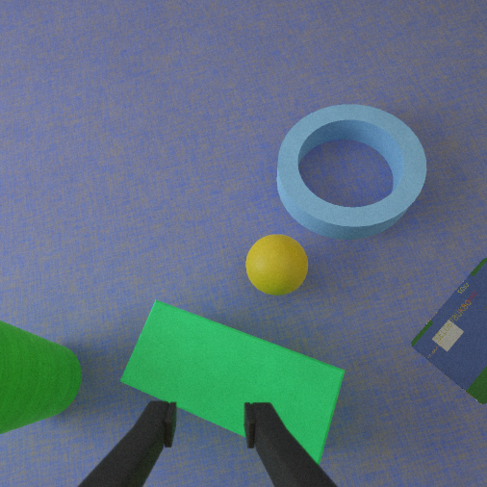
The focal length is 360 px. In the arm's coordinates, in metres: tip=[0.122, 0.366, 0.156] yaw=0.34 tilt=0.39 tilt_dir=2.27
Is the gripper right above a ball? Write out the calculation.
Ball: at (276, 265)
Going straight down, the gripper lands at: (226, 405)
Error right in the image ~ 0.030 m
Error up in the image ~ 0.083 m
Image right, in the arm's axes = (cos(yaw), sin(yaw)) = (cos(0.34), sin(0.34)) = (0.943, 0.333)
Image up, in the arm's axes = (-sin(yaw), cos(yaw)) = (-0.333, 0.943)
Move = error right * image right + error up * image up = 0.030 * (0.943, 0.333) + 0.083 * (-0.333, 0.943) = (0.001, 0.088) m
Goal = tip + move = (0.122, 0.366) + (0.001, 0.088) = (0.123, 0.454) m
Length of the move = sqrt(0.001**2 + 0.088**2) = 0.088 m
Lined up (within 0.02 m)? 0.088 >= 0.02, so no
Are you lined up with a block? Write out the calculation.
Block: at (232, 375)
Going straight down, the gripper lands at: (226, 405)
Error right in the image ~ 0.003 m
Error up in the image ~ 0.015 m
Image right, in the arm's axes = (cos(yaw), sin(yaw)) = (cos(0.34), sin(0.34)) = (0.943, 0.333)
Image up, in the arm's axes = (-sin(yaw), cos(yaw)) = (-0.333, 0.943)
Move = error right * image right + error up * image up = 0.003 * (0.943, 0.333) + 0.015 * (-0.333, 0.943) = (-0.002, 0.015) m
Goal = tip + move = (0.122, 0.366) + (-0.002, 0.015) = (0.120, 0.381) m
Length of the move = sqrt((-0.002)**2 + 0.015**2) = 0.015 m
Lined up (within 0.02 m)? 0.015 < 0.02, so yes
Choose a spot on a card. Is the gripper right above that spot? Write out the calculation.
Card: at (485, 329)
Going straight down, the gripper lands at: (226, 405)
Error right in the image ~ 0.167 m
Error up in the image ~ 0.047 m
Image right, in the arm's axes = (cos(yaw), sin(yaw)) = (cos(0.34), sin(0.34)) = (0.943, 0.333)
Image up, in the arm's axes = (-sin(yaw), cos(yaw)) = (-0.333, 0.943)
Move = error right * image right + error up * image up = 0.167 * (0.943, 0.333) + 0.047 * (-0.333, 0.943) = (0.142, 0.100) m
Goal = tip + move = (0.122, 0.366) + (0.142, 0.100) = (0.264, 0.466) m
Length of the move = sqrt(0.142**2 + 0.100**2) = 0.174 m
Lined up (within 0.02 m)? 0.174 >= 0.02, so no
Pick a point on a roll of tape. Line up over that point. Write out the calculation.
Roll of tape: at (370, 134)
Going straight down, the gripper lands at: (226, 405)
Error right in the image ~ 0.109 m
Error up in the image ~ 0.199 m
Image right, in the arm's axes = (cos(yaw), sin(yaw)) = (cos(0.34), sin(0.34)) = (0.943, 0.333)
Image up, in the arm's axes = (-sin(yaw), cos(yaw)) = (-0.333, 0.943)
Move = error right * image right + error up * image up = 0.109 * (0.943, 0.333) + 0.199 * (-0.333, 0.943) = (0.037, 0.224) m
Goal = tip + move = (0.122, 0.366) + (0.037, 0.224) = (0.159, 0.590) m
Length of the move = sqrt(0.037**2 + 0.224**2) = 0.227 m
Lined up to begin with (within 0.02 m)? 0.227 >= 0.02, so no
